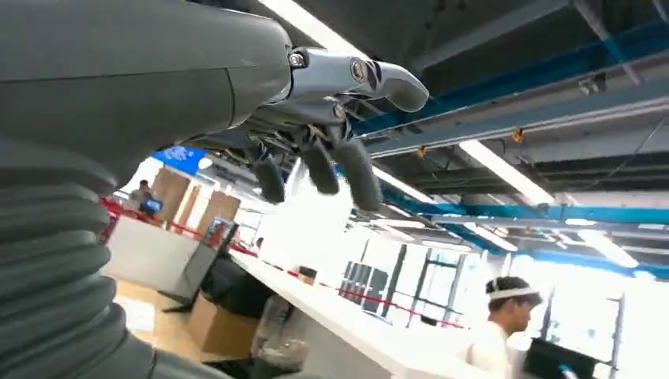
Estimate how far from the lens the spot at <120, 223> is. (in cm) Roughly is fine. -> ~121cm
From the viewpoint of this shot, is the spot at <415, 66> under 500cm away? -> Yes
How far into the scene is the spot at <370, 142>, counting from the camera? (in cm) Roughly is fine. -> ~330cm
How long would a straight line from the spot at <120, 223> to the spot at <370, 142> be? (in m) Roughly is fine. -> ~2.43m
